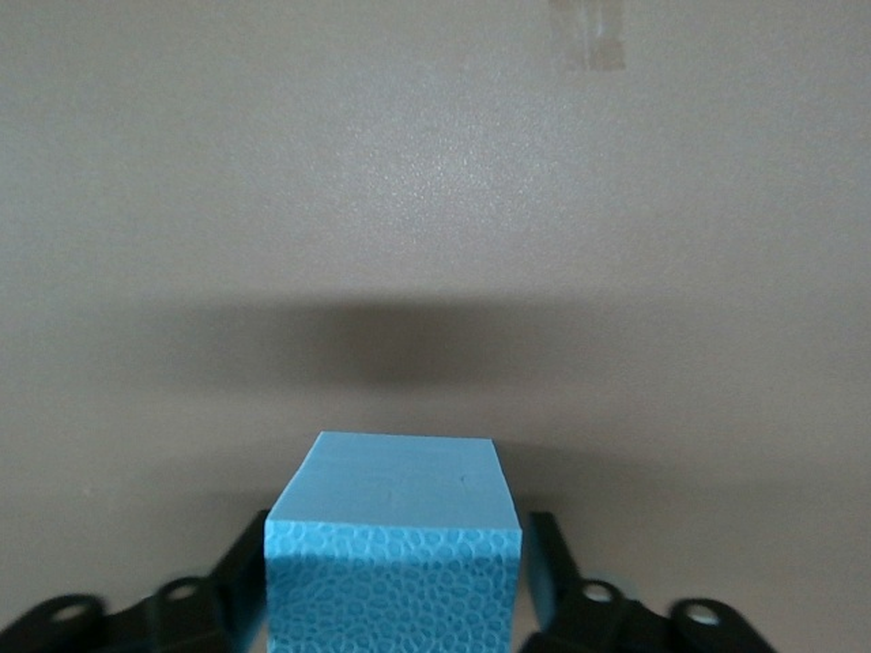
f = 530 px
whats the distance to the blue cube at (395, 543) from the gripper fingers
1.4 in

